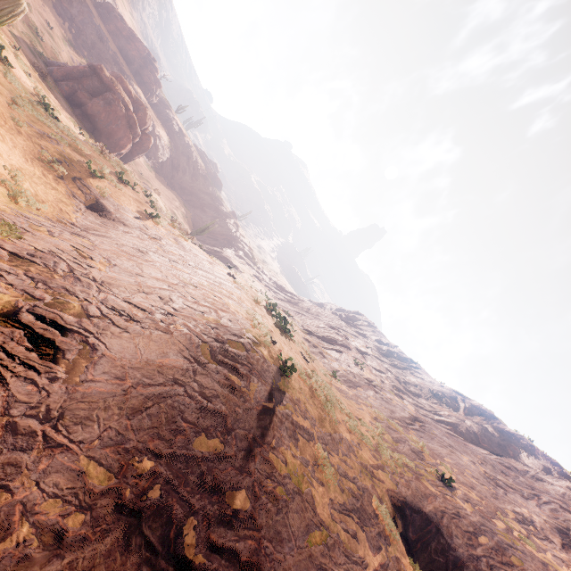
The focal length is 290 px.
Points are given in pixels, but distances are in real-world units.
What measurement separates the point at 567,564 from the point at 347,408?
11.7m

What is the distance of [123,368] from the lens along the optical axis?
4809mm

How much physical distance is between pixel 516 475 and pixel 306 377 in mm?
21653

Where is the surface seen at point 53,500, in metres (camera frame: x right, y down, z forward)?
(-2.63, 2.43, 3.23)

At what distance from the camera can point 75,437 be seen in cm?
374

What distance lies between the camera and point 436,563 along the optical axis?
8.17m

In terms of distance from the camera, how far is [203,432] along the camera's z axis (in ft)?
16.7

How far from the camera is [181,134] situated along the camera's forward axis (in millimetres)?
56812

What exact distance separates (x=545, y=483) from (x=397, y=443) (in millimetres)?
18818

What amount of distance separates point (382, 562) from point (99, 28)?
2417 inches

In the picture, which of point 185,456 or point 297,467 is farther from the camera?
point 297,467

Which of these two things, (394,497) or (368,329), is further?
(368,329)

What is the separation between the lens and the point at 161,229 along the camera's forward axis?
44.4ft

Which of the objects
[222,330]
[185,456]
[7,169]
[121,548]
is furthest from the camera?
[7,169]

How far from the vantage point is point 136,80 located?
155 ft

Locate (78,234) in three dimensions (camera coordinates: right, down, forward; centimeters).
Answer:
(-545, -135, 753)

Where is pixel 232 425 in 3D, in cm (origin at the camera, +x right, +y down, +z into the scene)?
(-104, 274, 559)

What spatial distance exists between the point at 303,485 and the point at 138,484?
361cm

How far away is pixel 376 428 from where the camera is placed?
12.1 metres

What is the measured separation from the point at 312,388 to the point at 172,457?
5978mm

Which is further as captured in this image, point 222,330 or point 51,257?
point 222,330

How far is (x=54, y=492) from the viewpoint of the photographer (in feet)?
10.8

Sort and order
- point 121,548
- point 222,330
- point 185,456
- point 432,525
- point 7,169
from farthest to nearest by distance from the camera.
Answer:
1. point 432,525
2. point 7,169
3. point 222,330
4. point 185,456
5. point 121,548
